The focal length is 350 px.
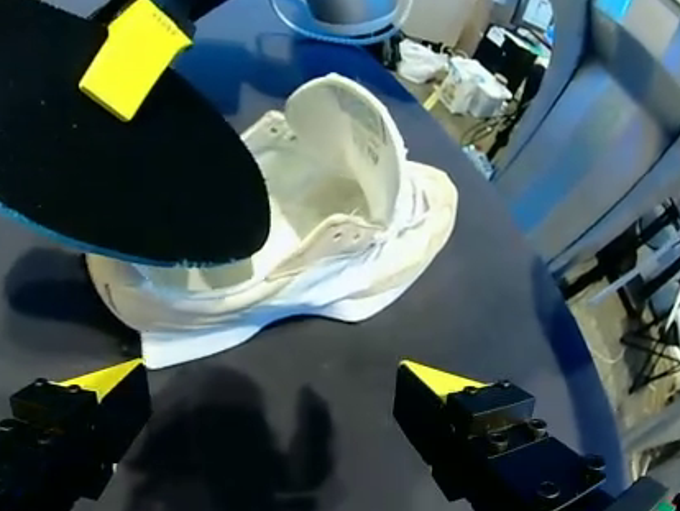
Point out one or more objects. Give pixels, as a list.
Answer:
- shoe [326,219]

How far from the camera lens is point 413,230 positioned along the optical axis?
0.251 metres

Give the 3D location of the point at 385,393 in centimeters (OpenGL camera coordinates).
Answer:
(3.7, -10.2, -24.5)

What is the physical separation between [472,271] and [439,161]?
14.9cm

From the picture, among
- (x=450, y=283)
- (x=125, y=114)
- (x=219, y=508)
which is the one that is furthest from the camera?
(x=450, y=283)

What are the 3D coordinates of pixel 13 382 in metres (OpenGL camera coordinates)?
(-0.225, -0.099, -0.153)

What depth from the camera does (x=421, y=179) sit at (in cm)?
25.3

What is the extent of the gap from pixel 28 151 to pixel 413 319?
0.277m

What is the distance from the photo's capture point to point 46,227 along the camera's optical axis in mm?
56

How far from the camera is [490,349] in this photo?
29.2 cm

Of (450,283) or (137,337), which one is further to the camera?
(450,283)

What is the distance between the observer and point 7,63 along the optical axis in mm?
47

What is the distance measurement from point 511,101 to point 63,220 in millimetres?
2517

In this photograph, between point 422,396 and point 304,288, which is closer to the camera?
point 422,396

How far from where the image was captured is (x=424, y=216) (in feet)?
0.828

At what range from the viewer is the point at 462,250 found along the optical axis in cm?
34.1

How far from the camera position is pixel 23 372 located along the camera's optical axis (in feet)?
0.526

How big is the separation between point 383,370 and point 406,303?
0.063 meters
